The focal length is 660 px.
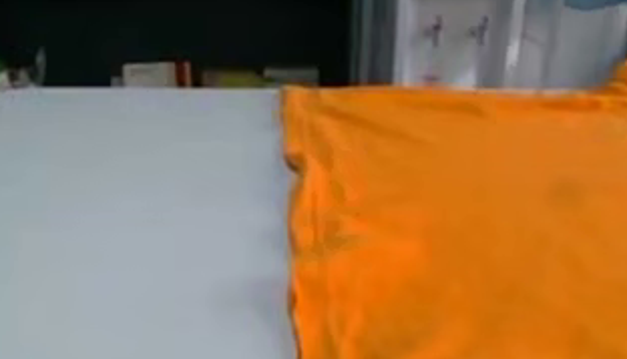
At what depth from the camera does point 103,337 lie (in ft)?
0.867

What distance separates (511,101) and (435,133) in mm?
108

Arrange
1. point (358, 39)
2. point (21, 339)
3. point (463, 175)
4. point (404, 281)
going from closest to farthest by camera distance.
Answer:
point (21, 339) < point (404, 281) < point (463, 175) < point (358, 39)

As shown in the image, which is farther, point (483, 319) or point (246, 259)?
point (246, 259)

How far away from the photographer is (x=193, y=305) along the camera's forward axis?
28.8 cm

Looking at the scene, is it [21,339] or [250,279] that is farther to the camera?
[250,279]

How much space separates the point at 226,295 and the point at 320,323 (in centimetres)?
5.1

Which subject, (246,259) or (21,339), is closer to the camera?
(21,339)

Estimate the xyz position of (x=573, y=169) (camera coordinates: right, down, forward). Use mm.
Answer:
(175, -6, 449)

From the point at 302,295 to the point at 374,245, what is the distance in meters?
0.058

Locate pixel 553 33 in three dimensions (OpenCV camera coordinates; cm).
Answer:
(57.2, -34.5, 162.5)

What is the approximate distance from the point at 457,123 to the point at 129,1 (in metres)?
1.484

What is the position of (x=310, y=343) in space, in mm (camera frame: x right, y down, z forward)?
(-1, 65, 256)

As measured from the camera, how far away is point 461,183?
0.424m

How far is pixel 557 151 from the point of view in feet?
1.571

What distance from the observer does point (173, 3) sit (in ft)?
6.007

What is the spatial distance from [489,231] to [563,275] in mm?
54

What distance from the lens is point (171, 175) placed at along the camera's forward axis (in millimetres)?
433

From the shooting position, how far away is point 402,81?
160.0cm

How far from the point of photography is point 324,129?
0.511 metres

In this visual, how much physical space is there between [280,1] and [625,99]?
53.58 inches

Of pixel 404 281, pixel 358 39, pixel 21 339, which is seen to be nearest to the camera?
pixel 21 339

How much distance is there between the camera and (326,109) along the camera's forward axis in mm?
561
